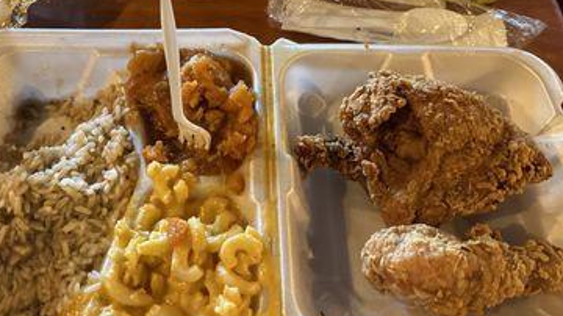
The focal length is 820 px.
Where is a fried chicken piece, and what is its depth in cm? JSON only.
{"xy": [426, 150], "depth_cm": 50.9}
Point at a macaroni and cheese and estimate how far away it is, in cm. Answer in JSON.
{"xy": [177, 271], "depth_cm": 47.7}
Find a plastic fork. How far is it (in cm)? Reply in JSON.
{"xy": [174, 77], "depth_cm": 50.0}
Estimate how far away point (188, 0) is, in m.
0.65
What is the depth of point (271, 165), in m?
0.52
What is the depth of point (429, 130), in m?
0.51
